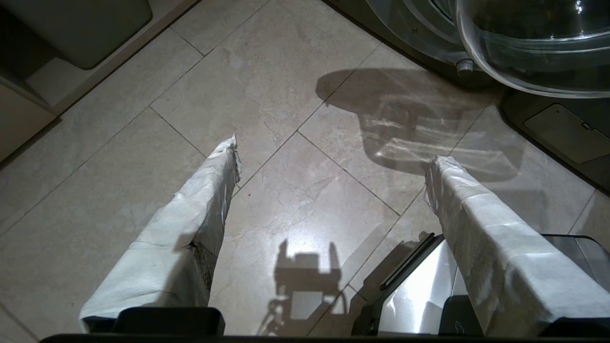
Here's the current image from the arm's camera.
The 3D distance between the surface at 28,226 and the surface at 218,280 comes to 49.8 cm.
As the crow flies, the surface at 97,186 to the surface at 146,129 is 18.8 cm.
The scene depth at the surface at 218,280 is 73.1 cm.
